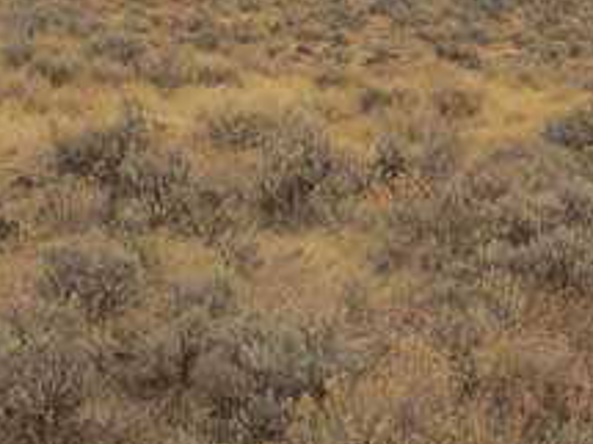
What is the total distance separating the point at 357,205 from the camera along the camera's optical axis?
9.37 meters

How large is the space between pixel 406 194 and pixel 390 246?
1.48 metres

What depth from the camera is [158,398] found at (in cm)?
572

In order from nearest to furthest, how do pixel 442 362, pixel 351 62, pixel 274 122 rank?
1. pixel 442 362
2. pixel 274 122
3. pixel 351 62

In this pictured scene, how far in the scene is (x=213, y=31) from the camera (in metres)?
21.7

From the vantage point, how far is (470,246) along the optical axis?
8174 millimetres

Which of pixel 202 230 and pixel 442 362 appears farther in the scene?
pixel 202 230

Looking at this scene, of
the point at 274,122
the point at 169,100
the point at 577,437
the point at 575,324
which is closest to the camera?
the point at 577,437

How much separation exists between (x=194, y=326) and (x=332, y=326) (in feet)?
2.49

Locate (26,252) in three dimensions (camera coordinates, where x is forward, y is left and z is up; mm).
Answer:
(8468, 2041, -224)

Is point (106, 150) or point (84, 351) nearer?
point (84, 351)

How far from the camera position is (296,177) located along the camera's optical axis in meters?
9.73

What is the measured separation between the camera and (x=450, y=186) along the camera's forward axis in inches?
367

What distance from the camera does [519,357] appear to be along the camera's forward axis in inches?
225

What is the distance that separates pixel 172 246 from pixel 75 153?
9.47ft

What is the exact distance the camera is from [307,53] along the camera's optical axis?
64.7 ft

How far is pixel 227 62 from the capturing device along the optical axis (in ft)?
60.4

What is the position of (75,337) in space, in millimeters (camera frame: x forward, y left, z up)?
(5968, 1173, -616)

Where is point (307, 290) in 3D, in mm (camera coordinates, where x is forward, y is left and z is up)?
(7369, -80, -461)

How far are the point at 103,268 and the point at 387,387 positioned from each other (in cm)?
262

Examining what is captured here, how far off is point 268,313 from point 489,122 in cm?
814

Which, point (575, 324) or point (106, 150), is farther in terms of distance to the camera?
point (106, 150)

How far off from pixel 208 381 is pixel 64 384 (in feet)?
2.48
